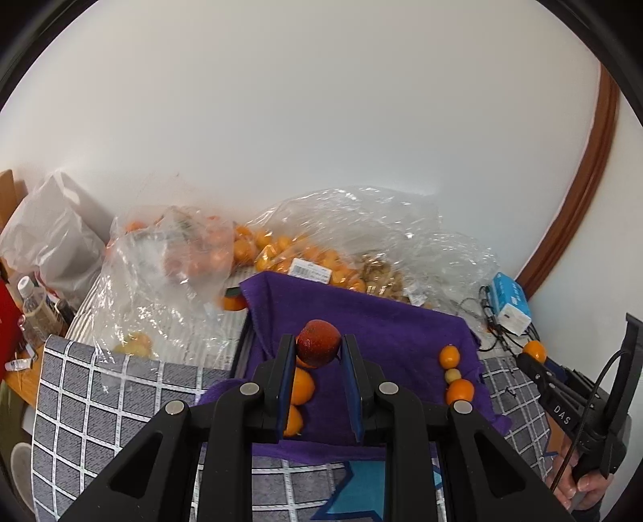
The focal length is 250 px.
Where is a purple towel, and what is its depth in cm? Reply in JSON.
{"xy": [402, 337], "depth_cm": 33.2}
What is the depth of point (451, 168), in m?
0.36
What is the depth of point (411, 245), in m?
0.39
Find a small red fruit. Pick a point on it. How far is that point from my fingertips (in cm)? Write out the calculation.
Where the fingertips would meet: at (317, 342), depth ≈ 13.1 cm
Small red fruit: at (318, 341), depth ≈ 11.1 cm
Ahead = object depth - fingertip depth = 11.1 - 13.1 = -2.0 cm
Right of the fingertips ≈ 0.0 cm
Down from the fingertips ≈ -0.6 cm
Straight-line distance = √(ahead² + right² + down²) = √((-2.0)² + 0.0² + (-0.6)²) = 2.1 cm
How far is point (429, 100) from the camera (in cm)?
28.1
